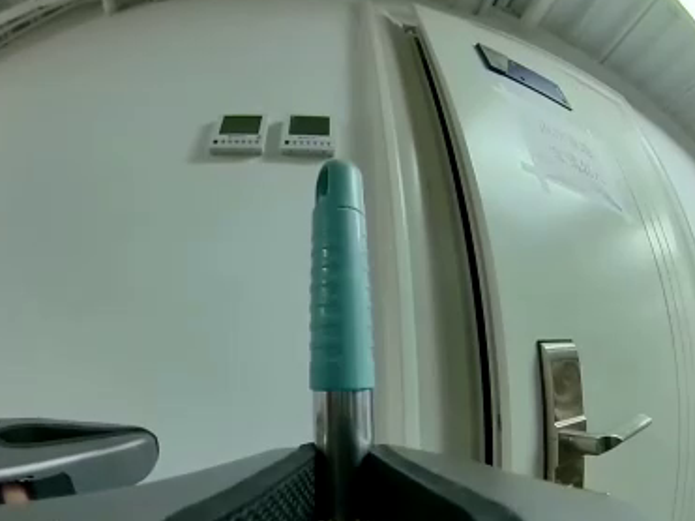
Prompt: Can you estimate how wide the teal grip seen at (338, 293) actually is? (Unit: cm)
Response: 2.2 cm

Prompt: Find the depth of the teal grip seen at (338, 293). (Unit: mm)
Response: 107 mm

